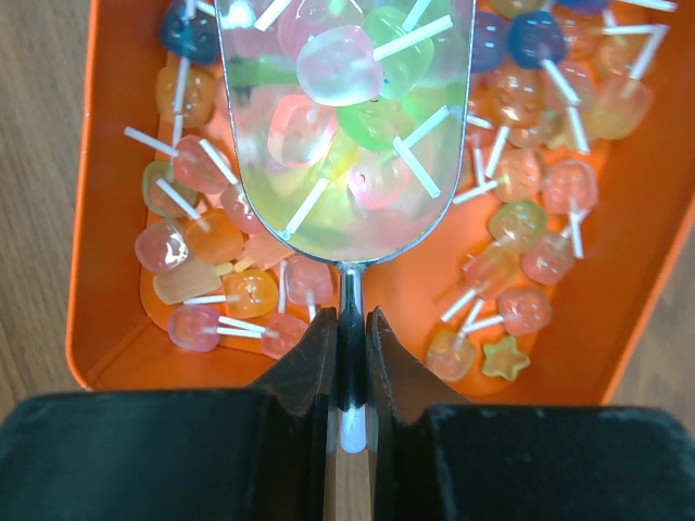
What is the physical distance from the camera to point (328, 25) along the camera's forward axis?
0.096 m

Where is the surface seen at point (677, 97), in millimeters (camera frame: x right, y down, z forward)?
(111, -59, 146)

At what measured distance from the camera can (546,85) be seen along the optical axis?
0.156 m

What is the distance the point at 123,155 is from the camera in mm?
144

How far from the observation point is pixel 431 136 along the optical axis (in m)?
0.105

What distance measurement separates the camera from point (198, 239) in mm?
173

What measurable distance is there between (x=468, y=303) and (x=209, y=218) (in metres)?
0.118

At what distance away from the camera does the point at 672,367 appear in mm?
213

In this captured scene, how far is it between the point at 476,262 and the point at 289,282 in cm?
8.2

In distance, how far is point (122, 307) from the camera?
0.166m

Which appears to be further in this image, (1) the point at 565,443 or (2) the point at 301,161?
(2) the point at 301,161

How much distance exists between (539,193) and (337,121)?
4.58 inches

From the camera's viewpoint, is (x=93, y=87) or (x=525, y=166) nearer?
(x=93, y=87)

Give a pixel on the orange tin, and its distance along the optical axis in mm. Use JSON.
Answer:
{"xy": [109, 326], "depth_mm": 157}

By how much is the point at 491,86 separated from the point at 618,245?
7.7 centimetres

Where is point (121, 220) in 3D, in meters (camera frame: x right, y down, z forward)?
(-0.085, -0.017, 0.153)

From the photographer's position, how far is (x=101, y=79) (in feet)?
0.390
